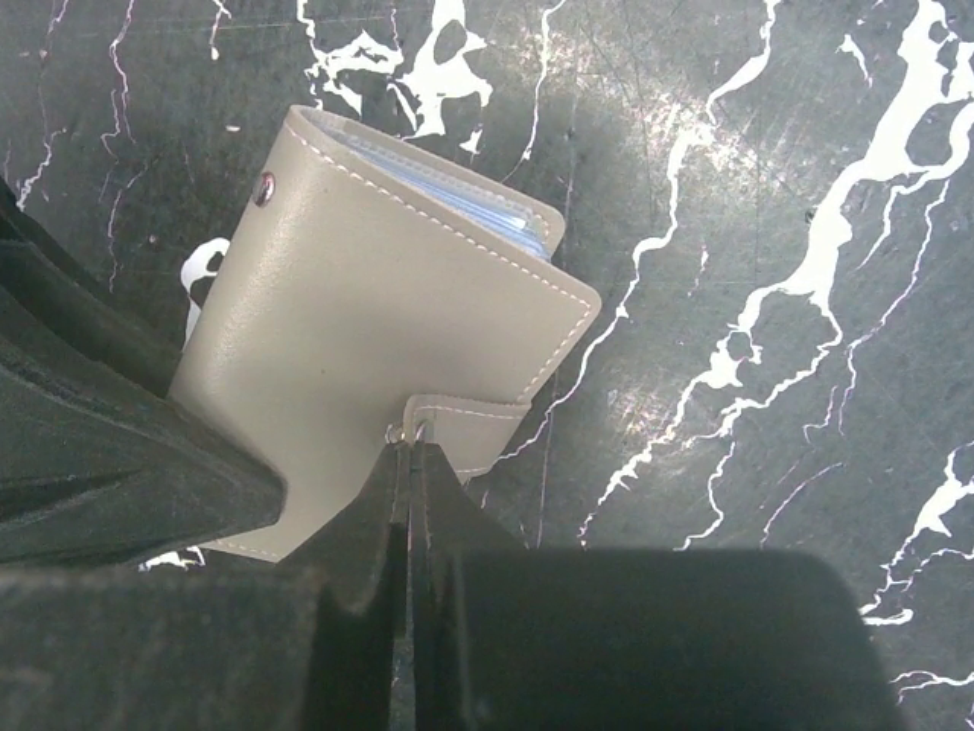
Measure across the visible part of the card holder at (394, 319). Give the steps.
Physical span: about 7.8 cm
Opposite edges: (205, 300), (512, 435)
Apparent span = sqrt((512 - 205)^2 + (435 - 300)^2) = 335 px
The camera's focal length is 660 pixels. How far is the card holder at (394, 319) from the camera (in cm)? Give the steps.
Distance = focal length * physical span / apparent span = 660 * 7.8 / 335 = 15.4 cm
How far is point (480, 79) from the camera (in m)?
0.15
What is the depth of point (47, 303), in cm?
13.4
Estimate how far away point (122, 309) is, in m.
0.15
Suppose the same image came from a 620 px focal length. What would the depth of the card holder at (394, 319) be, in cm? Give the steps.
Distance = focal length * physical span / apparent span = 620 * 7.8 / 335 = 14.4 cm
